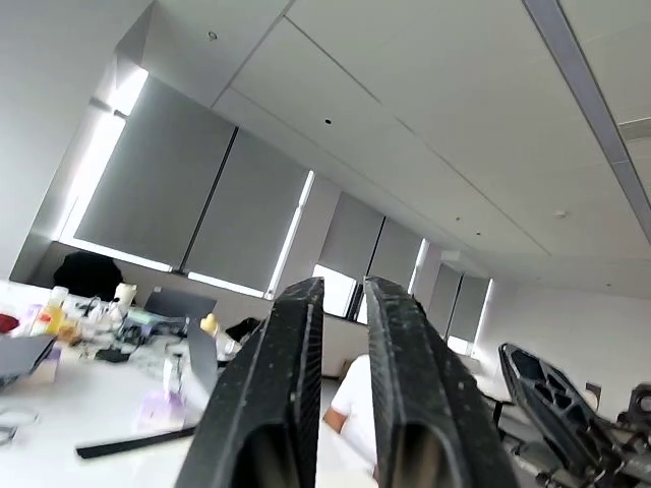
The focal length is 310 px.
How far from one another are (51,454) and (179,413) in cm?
26.4

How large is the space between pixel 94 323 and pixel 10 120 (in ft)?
4.463

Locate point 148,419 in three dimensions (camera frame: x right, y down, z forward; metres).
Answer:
(-0.453, 0.372, 0.743)

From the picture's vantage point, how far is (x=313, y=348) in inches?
2.62

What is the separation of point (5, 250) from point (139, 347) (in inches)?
46.93

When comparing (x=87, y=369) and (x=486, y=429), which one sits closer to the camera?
(x=486, y=429)

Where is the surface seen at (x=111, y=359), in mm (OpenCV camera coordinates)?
(-748, 315, 1027)

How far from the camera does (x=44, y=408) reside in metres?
0.679

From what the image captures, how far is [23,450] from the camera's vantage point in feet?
1.761

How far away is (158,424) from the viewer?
74.7cm

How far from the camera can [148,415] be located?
74.6 centimetres

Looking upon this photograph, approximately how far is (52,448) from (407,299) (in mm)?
812

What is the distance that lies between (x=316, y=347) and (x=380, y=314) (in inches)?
0.64

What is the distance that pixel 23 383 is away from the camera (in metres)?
0.743

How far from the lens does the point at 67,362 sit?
933 mm

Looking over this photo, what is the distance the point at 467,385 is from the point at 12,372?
0.959m

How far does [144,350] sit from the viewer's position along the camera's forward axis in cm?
123.1

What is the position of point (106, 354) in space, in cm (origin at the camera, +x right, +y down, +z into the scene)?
(-76.7, 29.9, 103.0)

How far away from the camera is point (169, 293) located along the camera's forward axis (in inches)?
63.94
